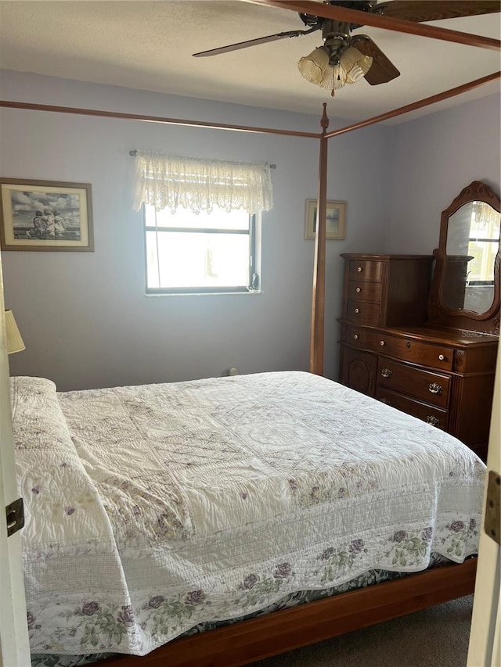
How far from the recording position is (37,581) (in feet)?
4.15

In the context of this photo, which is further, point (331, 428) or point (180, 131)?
point (180, 131)

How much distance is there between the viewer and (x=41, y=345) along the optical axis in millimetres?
3373

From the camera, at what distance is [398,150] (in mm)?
4180

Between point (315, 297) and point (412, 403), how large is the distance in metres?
1.09

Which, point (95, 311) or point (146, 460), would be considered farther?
point (95, 311)

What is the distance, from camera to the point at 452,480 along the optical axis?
71.6 inches

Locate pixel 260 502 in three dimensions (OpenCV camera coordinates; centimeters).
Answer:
(3, 54, 157)

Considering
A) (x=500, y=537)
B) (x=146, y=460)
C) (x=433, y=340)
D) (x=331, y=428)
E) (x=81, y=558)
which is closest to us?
(x=500, y=537)

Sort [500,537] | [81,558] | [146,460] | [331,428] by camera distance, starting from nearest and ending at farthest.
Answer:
[500,537] → [81,558] → [146,460] → [331,428]

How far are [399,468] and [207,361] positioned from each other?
2.29 m

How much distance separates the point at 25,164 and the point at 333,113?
2.31 metres

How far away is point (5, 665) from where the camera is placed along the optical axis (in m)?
0.73

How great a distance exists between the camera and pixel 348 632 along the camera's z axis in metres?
1.80

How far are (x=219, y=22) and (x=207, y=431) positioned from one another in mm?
1920

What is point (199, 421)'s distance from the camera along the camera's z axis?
7.25ft

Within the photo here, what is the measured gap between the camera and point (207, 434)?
6.73 feet

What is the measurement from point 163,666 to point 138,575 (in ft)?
0.93

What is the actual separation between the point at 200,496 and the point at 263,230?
8.93 ft

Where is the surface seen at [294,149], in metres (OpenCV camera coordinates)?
(0.35, -1.46, 3.89)

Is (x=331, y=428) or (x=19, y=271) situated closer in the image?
(x=331, y=428)

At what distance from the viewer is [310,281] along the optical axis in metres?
4.12

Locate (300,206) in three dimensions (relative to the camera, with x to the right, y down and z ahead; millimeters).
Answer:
(410, -1029, 3979)
